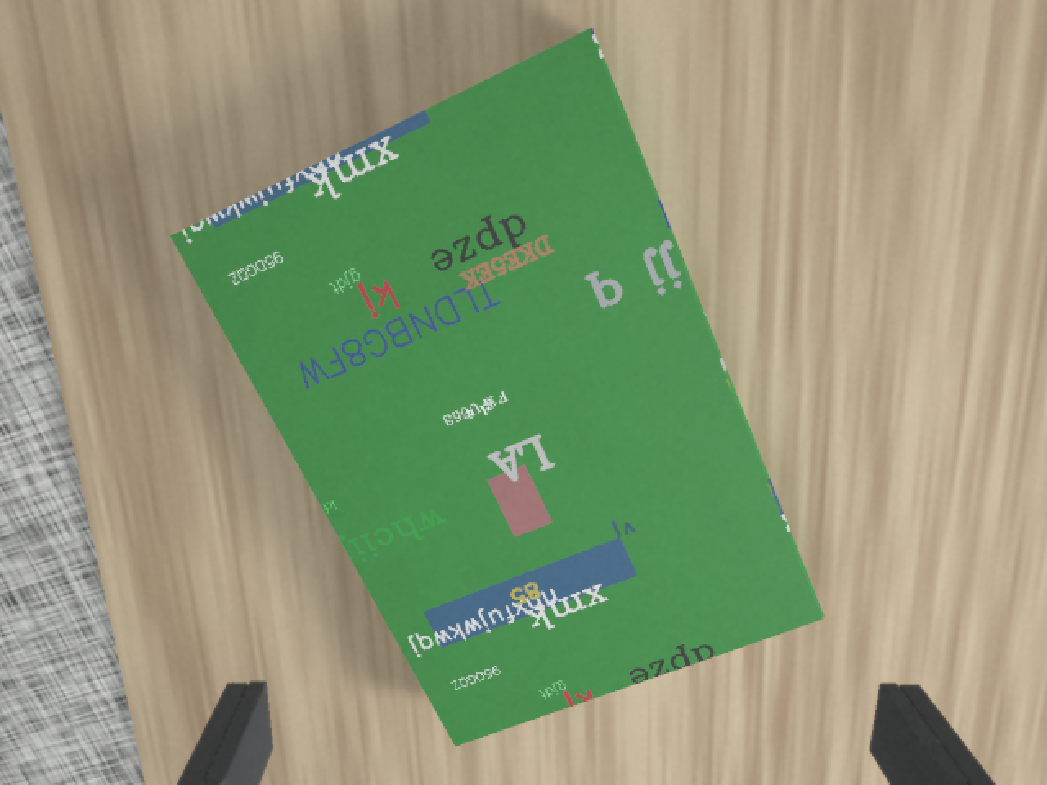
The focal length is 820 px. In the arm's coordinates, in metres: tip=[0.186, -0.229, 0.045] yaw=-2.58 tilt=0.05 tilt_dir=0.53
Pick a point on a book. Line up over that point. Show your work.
Book: at (509, 396)
Going straight down, the gripper lands at: (555, 406)
Gap right in the picture: about -0.013 m
Gap up in the picture: about 0.004 m
Picture right, in the arm's axes = (cos(yaw), sin(yaw)) = (cos(-2.58), sin(-2.58)) = (-0.846, -0.533)
Picture up, in the arm's axes = (-sin(yaw), cos(yaw)) = (0.533, -0.846)
Move = gap right * picture right + gap up * picture up = -0.013 * (-0.846, -0.533) + 0.004 * (0.533, -0.846) = (0.013, 0.004) m
New position = tip + move = (0.186, -0.229) + (0.013, 0.004) = (0.199, -0.225) m
Length of the move = sqrt(0.013^2 + 0.004^2) = 0.014 m
Lined up already (within 0.02 m)? 0.014 < 0.02, so yes
